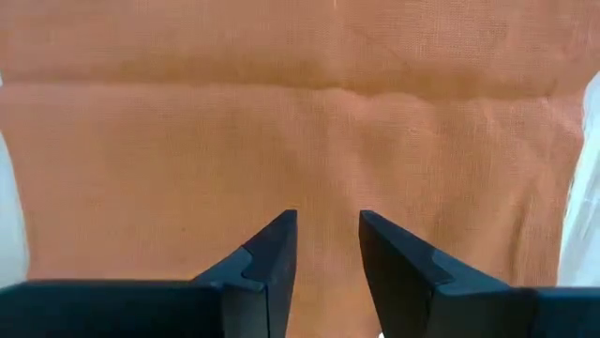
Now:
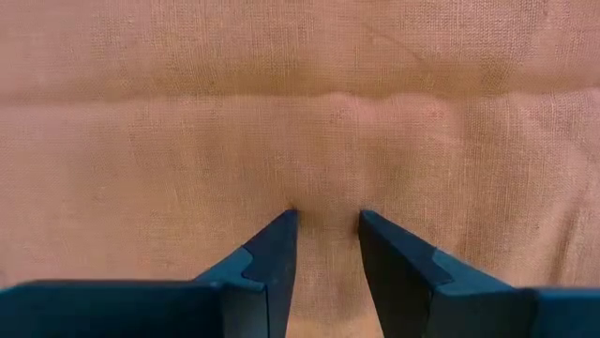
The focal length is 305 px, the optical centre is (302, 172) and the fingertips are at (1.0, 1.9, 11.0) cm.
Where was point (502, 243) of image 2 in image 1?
[469, 224]
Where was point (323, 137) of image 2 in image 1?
[325, 125]
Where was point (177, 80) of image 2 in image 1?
[205, 68]
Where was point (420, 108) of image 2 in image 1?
[405, 105]
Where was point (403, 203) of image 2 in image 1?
[389, 187]
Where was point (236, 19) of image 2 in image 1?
[259, 20]
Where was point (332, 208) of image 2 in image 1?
[329, 189]
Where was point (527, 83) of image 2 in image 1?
[490, 89]
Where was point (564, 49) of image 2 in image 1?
[521, 64]
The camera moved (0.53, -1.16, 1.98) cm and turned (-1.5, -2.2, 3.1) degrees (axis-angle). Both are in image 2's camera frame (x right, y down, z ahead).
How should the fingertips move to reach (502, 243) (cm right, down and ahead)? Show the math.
Same point in image 1: (469, 224)
Lens distortion: small
With the camera's turn undone = (469, 224) rotated by (1.5, 2.2, -3.1) degrees = (486, 207)
Shift in y = 207 − 243 = -36 px
Pixels from centre = 207 − 172 = 35 px
Depth = (focal length × move down − pixels from centre × move ahead) / shift = (305 × (-1.16) − 35 × 1.98) / (-36) = (-353.8 − 69.3) / (-36) = -423.1 / (-36) = 11.8 cm
Right of the camera ≈ 7.9 cm
Down from the camera ≈ 2.8 cm
From the fingertips = (right, down, depth) − fingertips = (7.9, 2.8, 11.8) − (1.0, 1.9, 11.0) = (6.9, 0.9, 0.8) cm
Would closing now pinch that exact spot? no
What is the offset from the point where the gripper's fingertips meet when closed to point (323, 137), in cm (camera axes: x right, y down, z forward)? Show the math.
Same point in image 1: (325, 125)
Lens distortion: small
With the camera's turn undone = (325, 125) rotated by (1.5, 2.2, -3.1) degrees = (334, 115)
Shift in y = 115 − 137 = -22 px
Pixels from centre = 115 − 172 = -57 px
Depth = (focal length × move down − pixels from centre × move ahead) / shift = (305 × (-1.16) − (-57) × 1.98) / (-22) = (-353.8 − (-112.86)) / (-22) = -240.94 / (-22) = 11.0 cm
Right of the camera = (x − centre x) × depth / focal length = (323 − 302) × 11.0 / 305 = 0.8 cm
Down from the camera = (y − centre y) × depth / focal length = (137 − 172) × 11.0 / 305 = -1.3 cm
From the fingertips = (right, down, depth) − fingertips = (0.8, -1.3, 11.0) − (1.0, 1.9, 11.0) = (-0.2, -3.2, 0.0) cm
Would closing now pinch that exact spot? no
